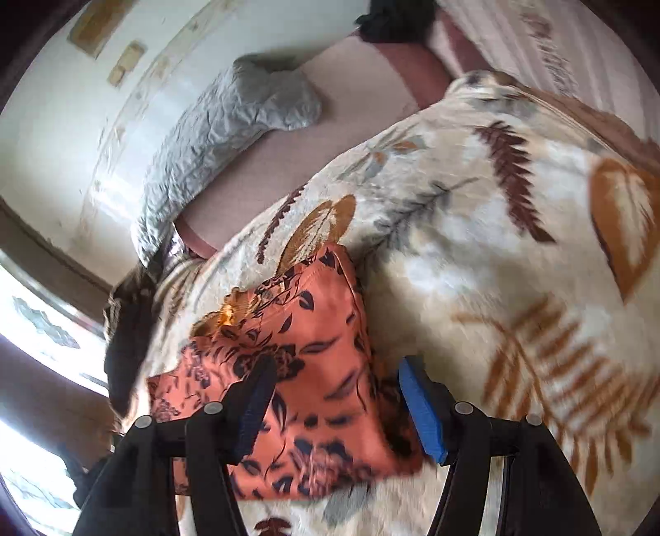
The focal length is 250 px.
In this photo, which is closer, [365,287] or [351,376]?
[351,376]

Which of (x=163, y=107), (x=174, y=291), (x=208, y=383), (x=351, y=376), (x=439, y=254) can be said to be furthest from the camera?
(x=163, y=107)

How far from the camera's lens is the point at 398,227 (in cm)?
26.2

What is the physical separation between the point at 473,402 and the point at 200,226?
68.5 centimetres

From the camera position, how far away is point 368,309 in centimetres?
24.3

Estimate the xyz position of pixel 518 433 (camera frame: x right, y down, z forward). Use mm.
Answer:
(62, 48, 58)

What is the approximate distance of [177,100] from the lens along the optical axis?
3.998 ft

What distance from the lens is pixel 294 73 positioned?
1.242 feet

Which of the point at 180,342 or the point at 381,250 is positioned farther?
the point at 180,342

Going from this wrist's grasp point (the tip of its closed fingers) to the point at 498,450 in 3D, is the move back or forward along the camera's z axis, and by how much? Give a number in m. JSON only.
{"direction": "back", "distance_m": 0.072}

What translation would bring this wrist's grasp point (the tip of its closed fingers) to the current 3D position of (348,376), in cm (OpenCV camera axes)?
(1.0, 3.1, 6.0)

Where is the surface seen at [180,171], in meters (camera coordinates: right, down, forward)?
(-0.330, -0.253, 0.425)

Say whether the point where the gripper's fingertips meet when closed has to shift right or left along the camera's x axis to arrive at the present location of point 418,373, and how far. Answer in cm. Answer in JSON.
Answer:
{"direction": "right", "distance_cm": 3.5}

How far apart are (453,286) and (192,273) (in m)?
0.677

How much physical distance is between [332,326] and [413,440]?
12.0cm

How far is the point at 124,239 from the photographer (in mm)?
968

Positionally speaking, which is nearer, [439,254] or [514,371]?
[514,371]

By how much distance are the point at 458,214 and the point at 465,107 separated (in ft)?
0.865

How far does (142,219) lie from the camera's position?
506 mm

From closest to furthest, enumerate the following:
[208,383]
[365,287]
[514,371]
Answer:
[514,371]
[365,287]
[208,383]

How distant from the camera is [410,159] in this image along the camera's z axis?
12.38 inches

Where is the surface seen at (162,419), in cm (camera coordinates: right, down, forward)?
(-31.4, 23.7, 34.1)

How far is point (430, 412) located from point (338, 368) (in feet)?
0.423

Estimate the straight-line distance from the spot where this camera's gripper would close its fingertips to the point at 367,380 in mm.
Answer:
62

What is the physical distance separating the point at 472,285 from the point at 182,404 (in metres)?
0.424

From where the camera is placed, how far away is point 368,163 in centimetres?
37.9

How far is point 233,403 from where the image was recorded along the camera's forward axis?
78mm
